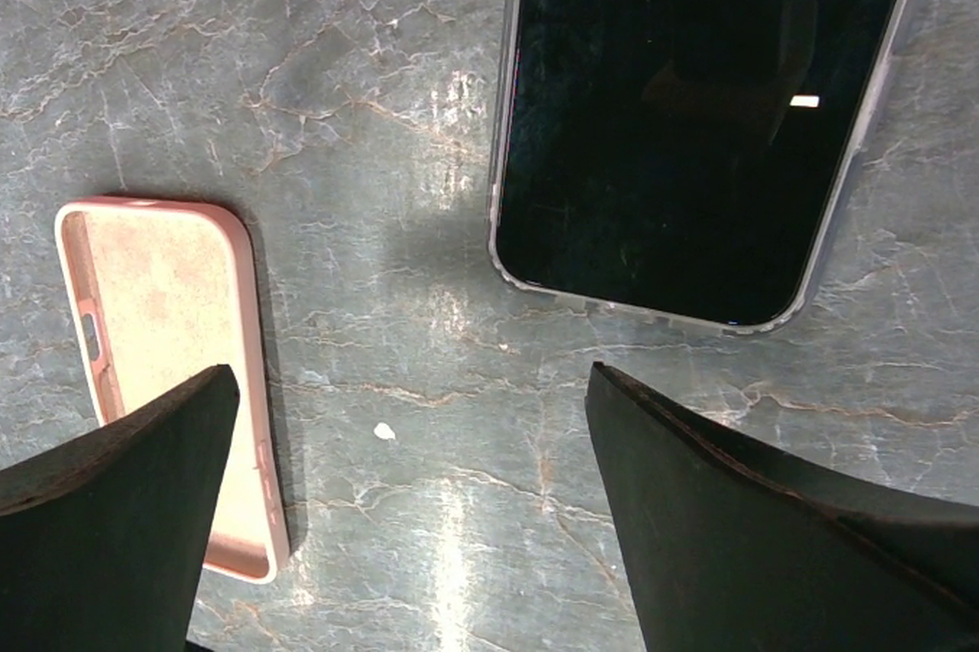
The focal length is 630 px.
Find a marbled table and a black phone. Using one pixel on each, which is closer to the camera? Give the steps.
Marbled table: pixel (386, 88), depth ~ 16.5 cm
Black phone: pixel (697, 132), depth ~ 13.2 cm
Compare the depths: 13.2 < 16.5
Answer: black phone
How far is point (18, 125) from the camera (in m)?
0.222
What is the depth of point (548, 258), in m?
0.155
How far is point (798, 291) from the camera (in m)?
0.136
